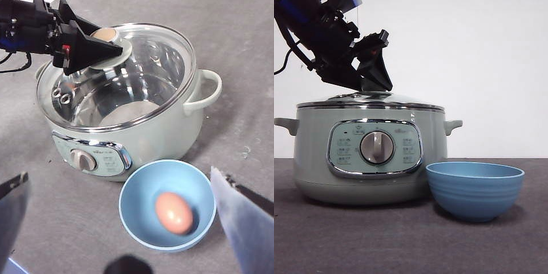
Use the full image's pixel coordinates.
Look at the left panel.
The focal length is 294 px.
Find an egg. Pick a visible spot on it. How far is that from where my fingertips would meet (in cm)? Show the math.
Where the fingertips would meet: at (123, 180), depth: about 13.4 cm
Egg: at (173, 212), depth: about 36.8 cm
Forward = object depth - fingertip depth = 36.8 - 13.4 = 23.4 cm
Right of the fingertips: about 6.2 cm
Down from the fingertips: about 8.5 cm
Distance = sqrt(forward^2 + right^2 + down^2) = sqrt(23.4^2 + 6.2^2 + 8.5^2) = 25.7 cm
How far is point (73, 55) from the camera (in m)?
0.373
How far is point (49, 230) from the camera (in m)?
0.436
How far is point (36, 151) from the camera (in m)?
0.552
